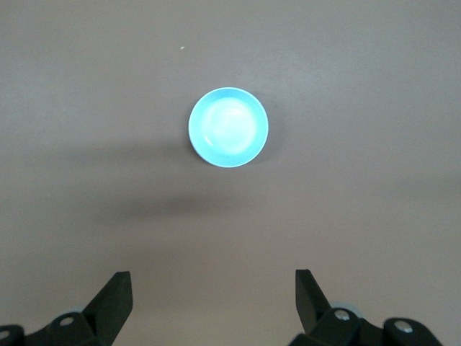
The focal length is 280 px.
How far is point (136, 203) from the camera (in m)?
0.48
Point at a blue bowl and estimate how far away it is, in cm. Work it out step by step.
Position in the image: (228, 127)
Opposite edges: (188, 127), (269, 127)
Span in pixels = 269 - 188 = 81 px
Real span: about 12.2 cm
Depth = focal length * real span / span in pixels = 280 * 12.2 / 81 = 42.2 cm
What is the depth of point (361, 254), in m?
0.51
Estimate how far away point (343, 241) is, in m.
0.50
